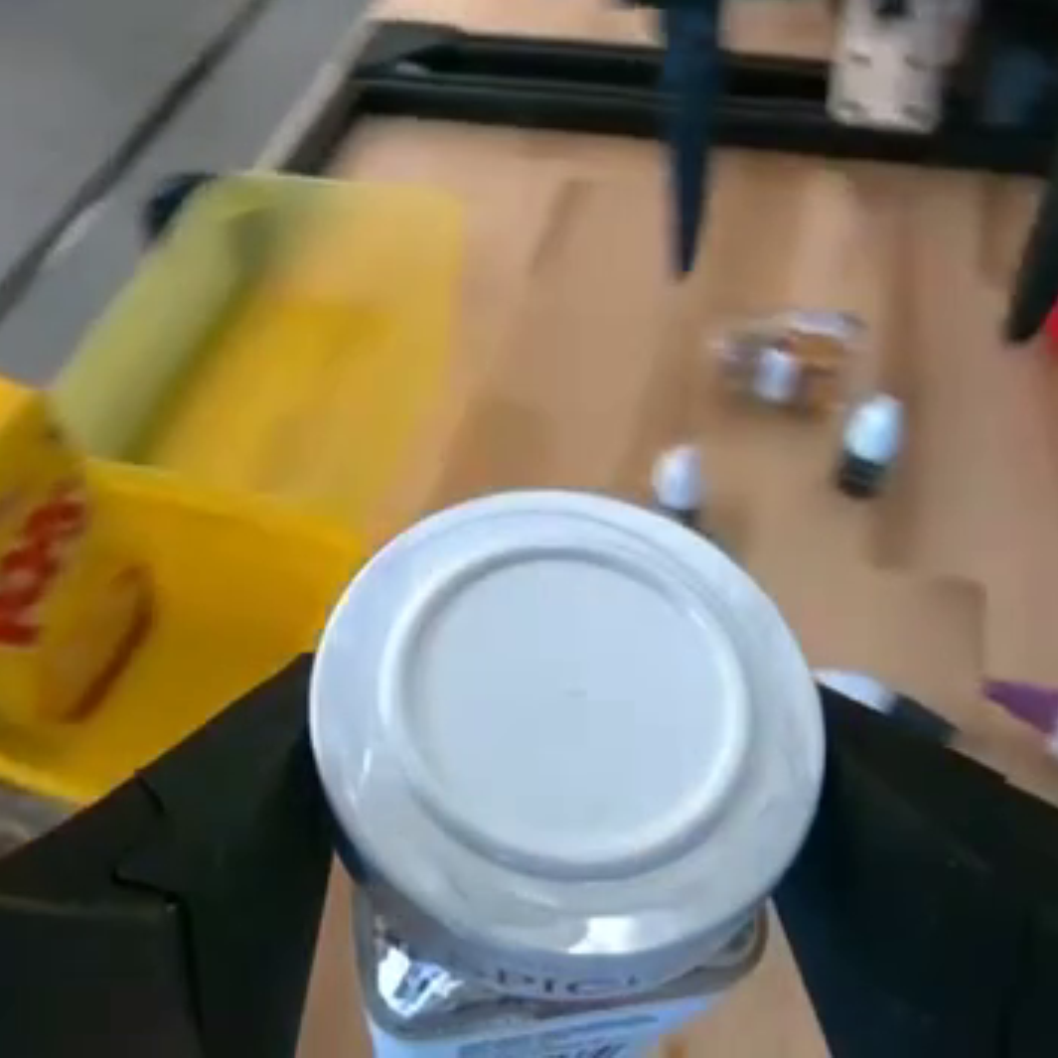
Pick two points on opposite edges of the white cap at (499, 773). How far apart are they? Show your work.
Real size ≈ 4.2 cm
Opposite edges: (320, 773), (824, 773)
Size in pixels = 824 − 320 = 504 px
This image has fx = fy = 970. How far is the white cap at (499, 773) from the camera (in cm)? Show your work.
Distance from the camera = focal length × real size ÷ size in pixels = 970 × 4.2 ÷ 504 = 8.1 cm
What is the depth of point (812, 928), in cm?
8.7
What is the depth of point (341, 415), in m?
0.448
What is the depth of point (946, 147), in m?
0.518
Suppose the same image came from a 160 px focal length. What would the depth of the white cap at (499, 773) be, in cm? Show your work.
Distance from the camera = focal length × real size ÷ size in pixels = 160 × 4.2 ÷ 504 = 1.3 cm
